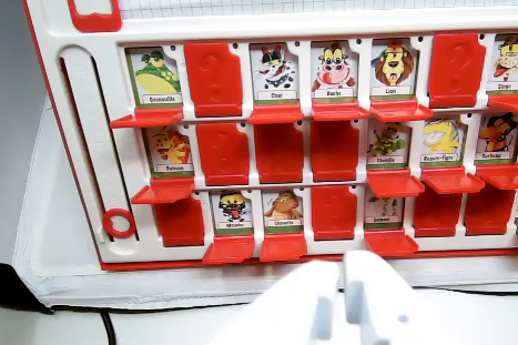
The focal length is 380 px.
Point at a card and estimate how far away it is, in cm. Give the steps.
Location: (154, 71)
Edge pixels: (130, 81), (178, 74)
Apparent span = √((178 - 130)² + (81 - 74)²) = 49 px
Actual span ≈ 2.6 cm
Depth = focal length × actual span / apparent span = 380 × 2.6 / 49 = 20.2 cm
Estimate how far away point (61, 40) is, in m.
0.194
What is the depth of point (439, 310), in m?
0.257
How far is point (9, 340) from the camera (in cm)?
25.6
